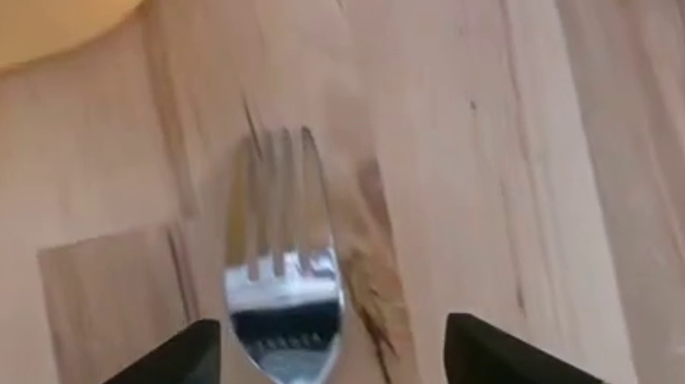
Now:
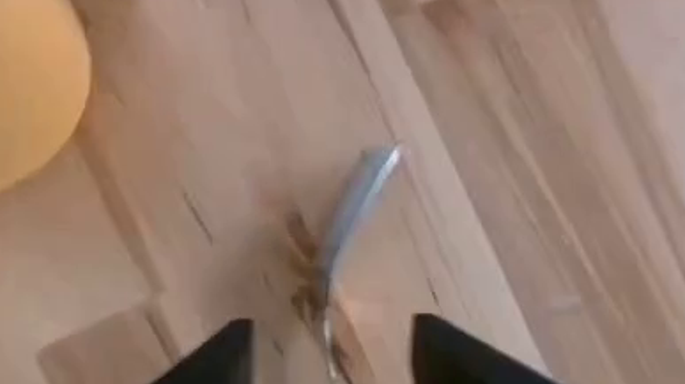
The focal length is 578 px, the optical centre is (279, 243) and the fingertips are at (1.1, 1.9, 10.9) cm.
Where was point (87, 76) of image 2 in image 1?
out of view
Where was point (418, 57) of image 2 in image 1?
out of view
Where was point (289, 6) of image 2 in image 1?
out of view
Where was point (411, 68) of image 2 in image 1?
[560, 9]
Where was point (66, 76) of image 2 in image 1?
out of view
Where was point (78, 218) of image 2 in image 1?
[121, 110]
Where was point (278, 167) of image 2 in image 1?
[364, 101]
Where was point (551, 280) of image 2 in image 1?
[682, 316]
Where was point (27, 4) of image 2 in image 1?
out of view
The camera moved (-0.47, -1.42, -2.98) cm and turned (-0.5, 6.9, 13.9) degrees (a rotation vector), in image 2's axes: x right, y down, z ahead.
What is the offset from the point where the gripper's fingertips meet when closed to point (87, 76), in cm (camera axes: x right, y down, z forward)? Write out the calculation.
Match in image 1: out of view, so can't triangulate
Depth by eye ≈ 15.5 cm
Right of the camera = (x − centre x) × depth / focal length = (87 − 279) × 15.5 / 578 = -5.1 cm
Down from the camera = (y − centre y) × depth / focal length = (76 − 243) × 15.5 / 578 = -4.5 cm
From the fingertips = (right, down, depth) − fingertips = (-5.1, -4.5, 15.5) − (1.1, 1.9, 10.9) = (-6.2, -6.4, 4.6) cm
If I closed now, would that point be between the fingertips? no
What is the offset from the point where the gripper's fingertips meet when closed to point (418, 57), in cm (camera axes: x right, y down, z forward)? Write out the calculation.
Match in image 1: out of view, so can't triangulate
Depth by eye ≈ 15.8 cm
Right of the camera = (x − centre x) × depth / focal length = (418 − 279) × 15.8 / 578 = 3.8 cm
Down from the camera = (y − centre y) × depth / focal length = (57 − 243) × 15.8 / 578 = -5.1 cm
From the fingertips = (right, down, depth) − fingertips = (3.8, -5.1, 15.8) − (1.1, 1.9, 10.9) = (2.7, -7.0, 4.9) cm
If I closed now, would that point be between the fingertips? no
